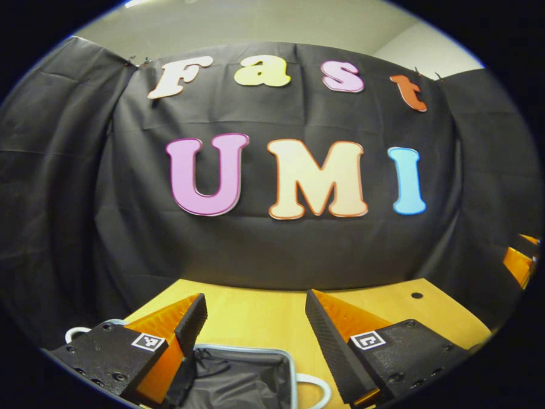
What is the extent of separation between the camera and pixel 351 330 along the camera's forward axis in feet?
0.250

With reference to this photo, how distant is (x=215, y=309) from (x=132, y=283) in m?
0.502

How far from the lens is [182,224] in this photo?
658mm

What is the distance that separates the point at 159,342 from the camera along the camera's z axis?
5.3 centimetres

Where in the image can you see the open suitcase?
(233, 382)

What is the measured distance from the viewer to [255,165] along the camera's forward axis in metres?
0.628

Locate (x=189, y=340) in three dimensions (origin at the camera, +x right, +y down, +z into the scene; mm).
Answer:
(-47, 92, 80)

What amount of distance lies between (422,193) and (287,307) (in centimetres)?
70.2

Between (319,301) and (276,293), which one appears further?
(276,293)

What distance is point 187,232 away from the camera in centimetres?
66.1

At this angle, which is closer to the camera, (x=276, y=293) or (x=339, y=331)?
(x=339, y=331)

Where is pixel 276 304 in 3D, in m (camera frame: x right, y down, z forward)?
(0.020, 0.375, 0.564)

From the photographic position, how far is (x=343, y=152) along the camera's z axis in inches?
24.66

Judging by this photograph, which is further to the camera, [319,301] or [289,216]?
[289,216]

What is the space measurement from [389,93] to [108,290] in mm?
1685

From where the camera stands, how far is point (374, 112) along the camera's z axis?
2.083 feet

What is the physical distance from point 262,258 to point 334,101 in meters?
0.727

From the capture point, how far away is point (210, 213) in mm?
641
